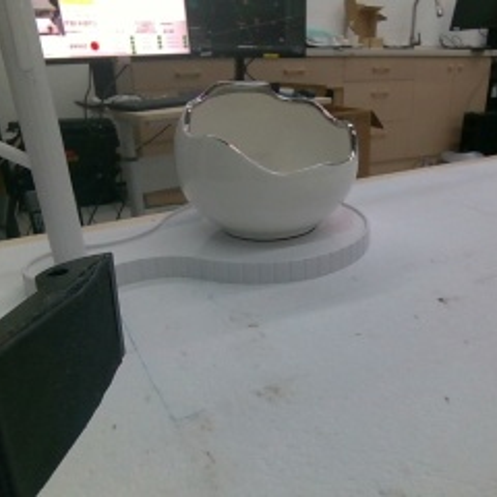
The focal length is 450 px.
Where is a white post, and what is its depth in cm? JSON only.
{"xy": [36, 119], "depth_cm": 25.2}
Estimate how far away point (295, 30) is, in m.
1.90
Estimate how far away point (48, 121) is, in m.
0.26
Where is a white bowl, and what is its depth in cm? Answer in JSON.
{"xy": [264, 148], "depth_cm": 37.3}
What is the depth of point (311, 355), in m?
0.22
